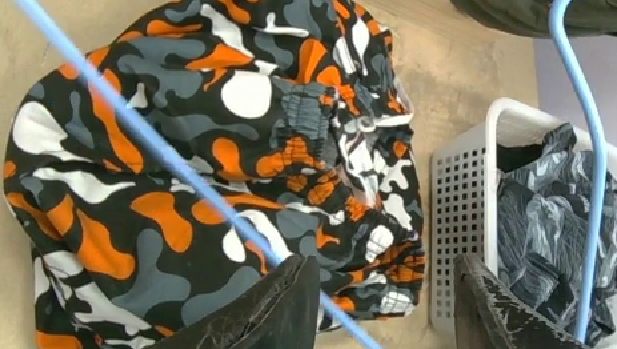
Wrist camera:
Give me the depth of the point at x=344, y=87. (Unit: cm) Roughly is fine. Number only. 44
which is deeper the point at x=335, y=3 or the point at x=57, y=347 point at x=335, y=3
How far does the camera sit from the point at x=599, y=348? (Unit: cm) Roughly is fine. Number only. 64
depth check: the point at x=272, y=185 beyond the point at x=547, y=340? yep
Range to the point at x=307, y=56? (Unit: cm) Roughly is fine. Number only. 43
